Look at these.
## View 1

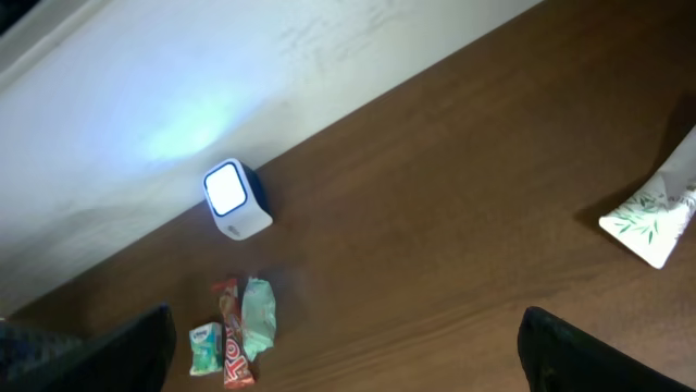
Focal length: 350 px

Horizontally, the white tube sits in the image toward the right.
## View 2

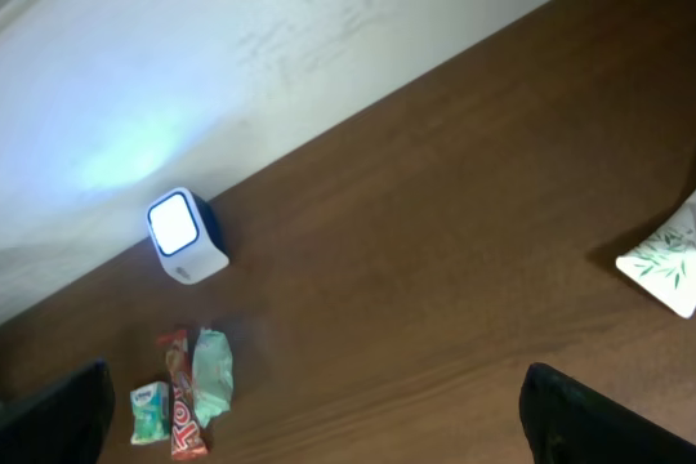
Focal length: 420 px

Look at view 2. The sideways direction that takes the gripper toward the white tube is right.
